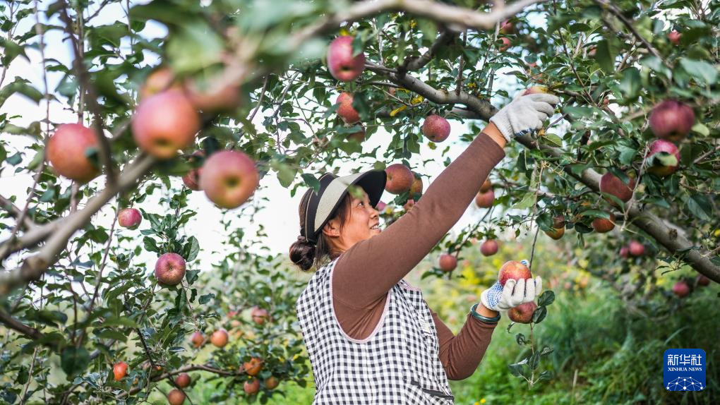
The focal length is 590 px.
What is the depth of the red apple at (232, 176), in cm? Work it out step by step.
Opposite edges: (198, 179), (259, 179)
Real size: about 8.7 cm
Apparent size = 259 - 198 = 61 px
Distance from the camera = focal length * real size / apparent size = 590 * 8.7 / 61 = 84.1 cm
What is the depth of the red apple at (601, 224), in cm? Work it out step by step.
Opposite edges: (591, 225), (614, 219)
Real size: about 8.6 cm
Apparent size = sqrt((614 - 591)^2 + (225 - 219)^2) = 24 px
Distance from the camera = focal length * real size / apparent size = 590 * 8.6 / 24 = 211.4 cm
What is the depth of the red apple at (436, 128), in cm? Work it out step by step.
Opposite edges: (421, 128), (450, 128)
Real size: about 9.7 cm
Apparent size = 450 - 421 = 29 px
Distance from the camera = focal length * real size / apparent size = 590 * 9.7 / 29 = 197.3 cm
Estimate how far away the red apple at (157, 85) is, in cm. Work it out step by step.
Opposite edges: (139, 95), (179, 84)
Real size: about 5.3 cm
Apparent size = sqrt((179 - 139)^2 + (95 - 84)^2) = 41 px
Distance from the camera = focal length * real size / apparent size = 590 * 5.3 / 41 = 76.3 cm
